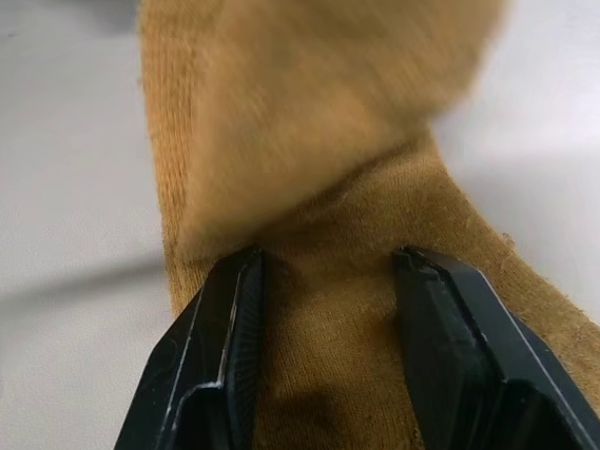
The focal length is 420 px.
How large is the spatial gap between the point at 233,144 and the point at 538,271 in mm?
90

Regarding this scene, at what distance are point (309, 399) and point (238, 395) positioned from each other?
25mm

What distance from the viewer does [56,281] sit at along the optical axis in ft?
0.327

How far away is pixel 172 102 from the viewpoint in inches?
3.43

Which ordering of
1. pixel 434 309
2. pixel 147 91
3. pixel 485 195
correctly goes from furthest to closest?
pixel 485 195 > pixel 147 91 > pixel 434 309

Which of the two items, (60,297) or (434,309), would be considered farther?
(60,297)

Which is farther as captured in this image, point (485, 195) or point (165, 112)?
point (485, 195)

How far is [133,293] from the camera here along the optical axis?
3.89 inches

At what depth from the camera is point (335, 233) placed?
0.315 feet

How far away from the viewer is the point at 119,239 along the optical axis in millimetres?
103

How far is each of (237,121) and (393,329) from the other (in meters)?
0.056

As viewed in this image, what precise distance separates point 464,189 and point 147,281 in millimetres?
91

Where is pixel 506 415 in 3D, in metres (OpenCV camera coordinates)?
(0.030, 0.027, 0.059)

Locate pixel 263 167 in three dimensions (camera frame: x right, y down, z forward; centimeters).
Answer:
(-0.8, -1.2, 8.6)

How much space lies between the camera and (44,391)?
9.0 centimetres

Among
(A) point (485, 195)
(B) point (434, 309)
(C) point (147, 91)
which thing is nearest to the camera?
(B) point (434, 309)

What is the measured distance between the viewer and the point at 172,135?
0.290 ft

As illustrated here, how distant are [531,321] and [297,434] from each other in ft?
0.187

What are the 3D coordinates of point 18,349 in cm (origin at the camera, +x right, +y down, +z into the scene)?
(-6.5, 2.9, 9.3)

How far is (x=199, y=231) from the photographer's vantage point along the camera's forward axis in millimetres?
89

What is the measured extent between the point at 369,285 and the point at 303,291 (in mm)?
16

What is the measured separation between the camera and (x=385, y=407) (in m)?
0.085
